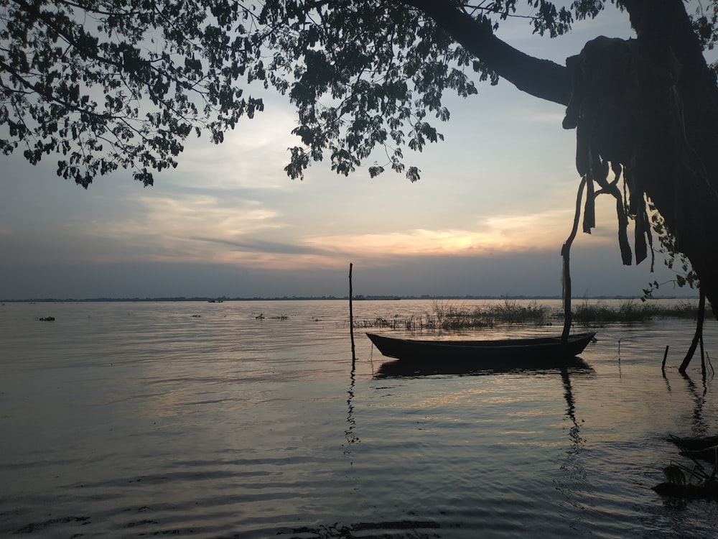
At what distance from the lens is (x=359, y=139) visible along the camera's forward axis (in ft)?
33.5

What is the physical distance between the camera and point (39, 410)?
12500 mm

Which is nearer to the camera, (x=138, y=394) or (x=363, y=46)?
(x=363, y=46)

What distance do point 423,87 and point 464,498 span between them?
7.83m

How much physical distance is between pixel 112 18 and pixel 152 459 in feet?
24.6

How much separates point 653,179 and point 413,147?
5544 millimetres

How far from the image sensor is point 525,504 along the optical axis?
19.9ft

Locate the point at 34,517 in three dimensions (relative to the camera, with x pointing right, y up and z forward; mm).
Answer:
(-3808, -2907, 5953)

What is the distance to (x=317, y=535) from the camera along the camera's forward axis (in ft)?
17.5

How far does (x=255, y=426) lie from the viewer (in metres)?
10.6

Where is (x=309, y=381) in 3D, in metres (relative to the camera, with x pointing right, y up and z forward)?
(-1.65, -3.70, 16.84)

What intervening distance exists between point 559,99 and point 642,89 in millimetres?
1406

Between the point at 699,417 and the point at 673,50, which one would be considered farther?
the point at 699,417

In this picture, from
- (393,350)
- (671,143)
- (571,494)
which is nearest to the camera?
(671,143)

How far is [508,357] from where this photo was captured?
19406mm

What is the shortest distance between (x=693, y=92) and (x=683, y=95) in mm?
105

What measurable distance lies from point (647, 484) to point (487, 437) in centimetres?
309

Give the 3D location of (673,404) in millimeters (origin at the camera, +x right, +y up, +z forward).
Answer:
(7564, -3251, 12203)

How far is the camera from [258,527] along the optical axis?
220 inches

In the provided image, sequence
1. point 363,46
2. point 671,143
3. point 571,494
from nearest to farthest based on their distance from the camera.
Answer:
point 671,143
point 571,494
point 363,46

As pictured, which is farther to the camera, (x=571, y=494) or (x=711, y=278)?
(x=571, y=494)

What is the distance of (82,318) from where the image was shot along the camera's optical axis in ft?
242

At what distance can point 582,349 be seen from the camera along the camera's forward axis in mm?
21297
